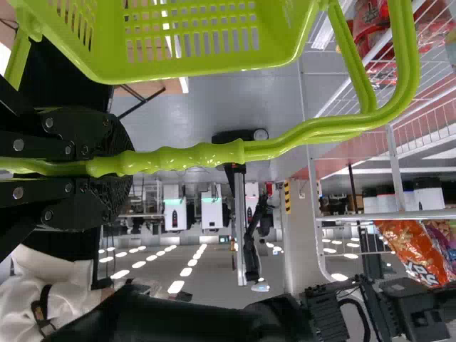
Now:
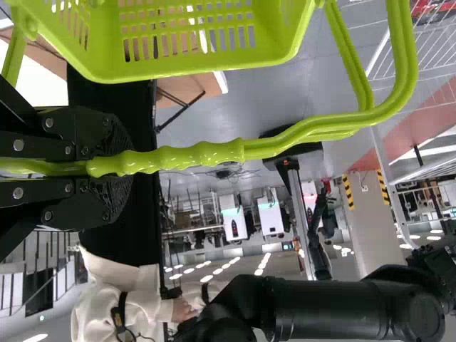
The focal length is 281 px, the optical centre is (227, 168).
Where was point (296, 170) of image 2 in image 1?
[242, 174]
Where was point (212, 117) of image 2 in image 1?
[169, 111]
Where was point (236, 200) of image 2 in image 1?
[180, 191]
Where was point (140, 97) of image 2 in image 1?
[97, 88]
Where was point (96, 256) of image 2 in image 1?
[27, 247]
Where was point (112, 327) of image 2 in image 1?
[33, 321]
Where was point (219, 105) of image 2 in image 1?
[177, 102]
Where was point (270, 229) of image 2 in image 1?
[209, 224]
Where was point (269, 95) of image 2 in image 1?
[228, 100]
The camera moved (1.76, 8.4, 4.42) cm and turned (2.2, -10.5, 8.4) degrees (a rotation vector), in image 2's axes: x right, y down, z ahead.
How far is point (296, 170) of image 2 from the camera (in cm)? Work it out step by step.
Match in image 1: (242, 174)
Lens distortion: small
Without the rotation = (242, 174) rotated by (-2.2, 10.5, -8.4) degrees = (296, 179)
Shift in y = 179 − 170 = 9 px, too small to triangulate
Estimated depth ≈ 278.5 cm
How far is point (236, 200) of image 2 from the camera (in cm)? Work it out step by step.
Match in image 1: (180, 191)
Lens distortion: small
Without the rotation = (180, 191) rotated by (-2.2, 10.5, -8.4) degrees = (236, 204)
Shift in y = 204 − 200 = 4 px, too small to triangulate
Estimated depth ≈ 623.0 cm
